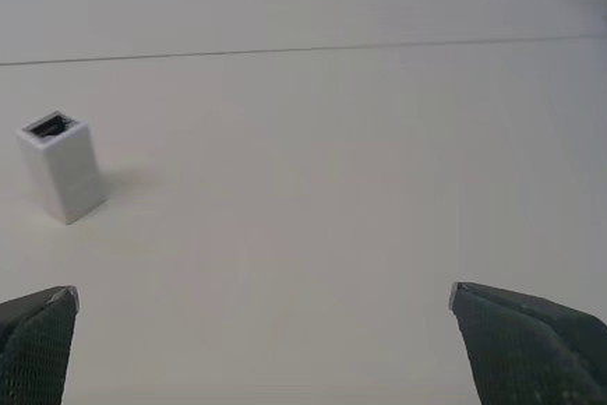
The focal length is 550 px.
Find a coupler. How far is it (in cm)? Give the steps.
Location: (62, 166)
Opposite edges: (45, 117), (86, 213)
Size in the image = √((86 - 45)² + (213 - 117)²) = 104 px
True size ≈ 3.6 cm
Distance = focal length × true size / size in the image = 550 × 3.6 / 104 = 19.0 cm
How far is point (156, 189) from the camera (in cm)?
21.0
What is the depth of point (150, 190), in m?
0.210
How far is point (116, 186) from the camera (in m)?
0.211
